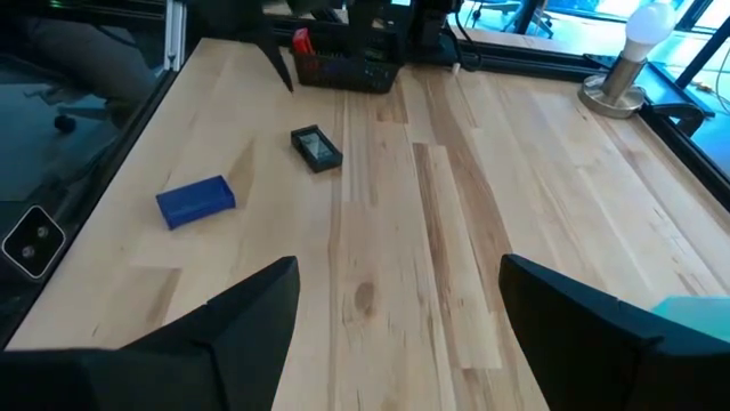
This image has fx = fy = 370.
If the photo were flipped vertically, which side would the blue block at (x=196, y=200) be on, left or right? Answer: Left.
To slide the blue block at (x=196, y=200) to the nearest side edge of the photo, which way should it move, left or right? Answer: Left.
